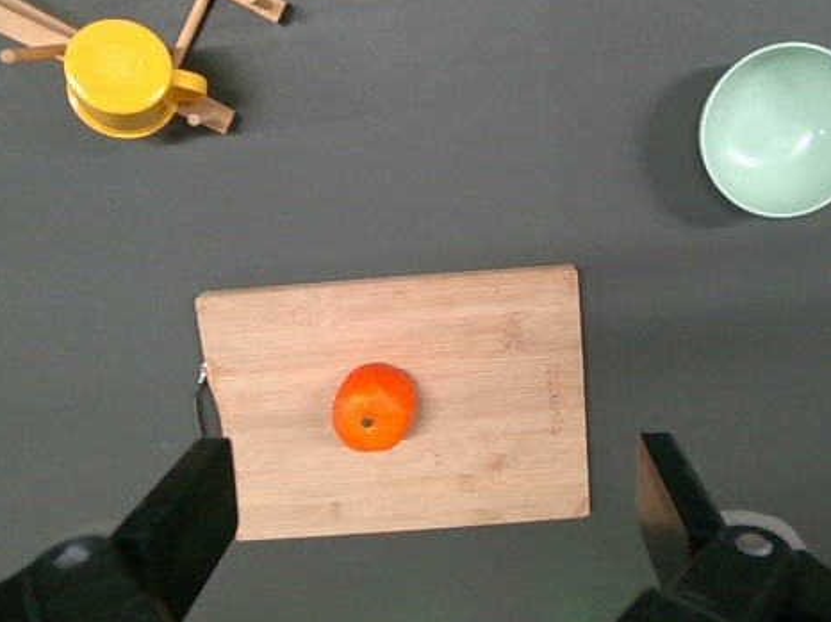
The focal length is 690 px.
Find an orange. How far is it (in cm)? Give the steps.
Position in the image: (377, 400)
Edge pixels: (374, 362), (374, 450)
Apparent size = 450 - 362 = 88 px
Physical size ~ 7.1 cm
Depth = focal length * physical size / apparent size = 690 * 7.1 / 88 = 55.7 cm
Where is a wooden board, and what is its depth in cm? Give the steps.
Position in the image: (487, 341)
Edge pixels: (222, 416), (581, 391)
Apparent size = sqrt((581 - 222)**2 + (416 - 391)**2) = 360 px
Physical size ~ 32.2 cm
Depth = focal length * physical size / apparent size = 690 * 32.2 / 360 = 61.7 cm
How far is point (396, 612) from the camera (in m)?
0.668
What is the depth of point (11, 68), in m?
0.568
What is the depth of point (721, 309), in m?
0.613
